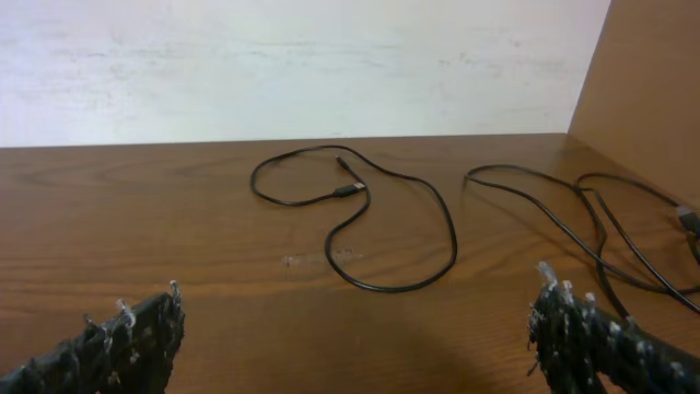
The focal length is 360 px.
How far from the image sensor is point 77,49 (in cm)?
49.1

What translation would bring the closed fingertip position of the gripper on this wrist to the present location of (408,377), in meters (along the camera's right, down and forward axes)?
(0.045, 0.096, 0.161)

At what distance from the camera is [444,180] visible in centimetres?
50.9

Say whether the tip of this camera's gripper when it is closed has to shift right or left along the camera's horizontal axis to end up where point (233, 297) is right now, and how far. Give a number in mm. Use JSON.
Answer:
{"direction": "left", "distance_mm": 99}

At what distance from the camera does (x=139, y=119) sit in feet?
1.809

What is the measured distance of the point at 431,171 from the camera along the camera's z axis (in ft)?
1.741

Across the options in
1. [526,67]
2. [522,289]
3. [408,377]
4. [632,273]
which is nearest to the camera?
[408,377]

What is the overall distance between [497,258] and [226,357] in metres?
0.272

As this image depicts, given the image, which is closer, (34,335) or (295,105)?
(34,335)

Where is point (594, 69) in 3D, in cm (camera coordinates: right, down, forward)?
(43.0, -21.9, 61.0)

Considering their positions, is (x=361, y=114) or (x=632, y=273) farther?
(x=361, y=114)

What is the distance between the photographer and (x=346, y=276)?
1.104 ft

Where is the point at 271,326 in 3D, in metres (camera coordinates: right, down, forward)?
(-0.061, 0.107, 0.288)

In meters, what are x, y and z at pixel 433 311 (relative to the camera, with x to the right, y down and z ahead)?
(0.075, 0.100, 0.306)

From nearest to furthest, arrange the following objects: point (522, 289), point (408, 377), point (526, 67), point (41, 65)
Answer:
point (408, 377) → point (522, 289) → point (41, 65) → point (526, 67)

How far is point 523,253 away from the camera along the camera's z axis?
37.6 centimetres

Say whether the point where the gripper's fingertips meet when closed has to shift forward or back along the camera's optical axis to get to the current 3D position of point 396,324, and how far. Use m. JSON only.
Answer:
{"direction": "forward", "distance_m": 0.199}

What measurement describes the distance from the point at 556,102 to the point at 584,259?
0.391 metres

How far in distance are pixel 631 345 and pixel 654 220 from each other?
0.497 metres

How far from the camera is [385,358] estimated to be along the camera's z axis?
0.267 metres

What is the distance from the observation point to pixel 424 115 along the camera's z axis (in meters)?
0.623

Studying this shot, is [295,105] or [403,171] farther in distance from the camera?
[295,105]

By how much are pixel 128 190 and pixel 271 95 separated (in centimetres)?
24.9

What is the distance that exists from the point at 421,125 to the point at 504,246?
0.309m

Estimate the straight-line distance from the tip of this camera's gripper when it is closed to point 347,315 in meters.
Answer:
0.216

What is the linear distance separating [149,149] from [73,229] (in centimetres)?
20.7

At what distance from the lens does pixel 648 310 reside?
315 mm
